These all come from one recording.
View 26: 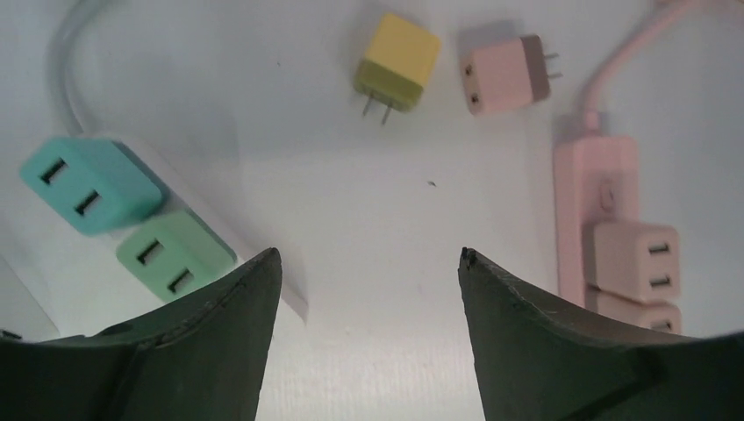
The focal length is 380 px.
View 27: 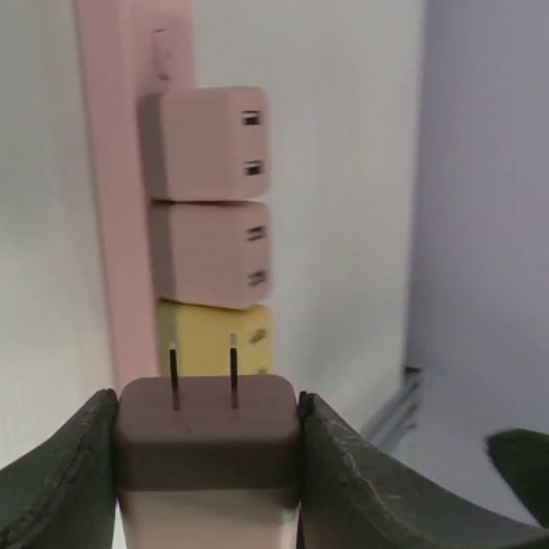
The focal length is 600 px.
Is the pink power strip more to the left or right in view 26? right
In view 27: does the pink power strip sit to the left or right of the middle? left
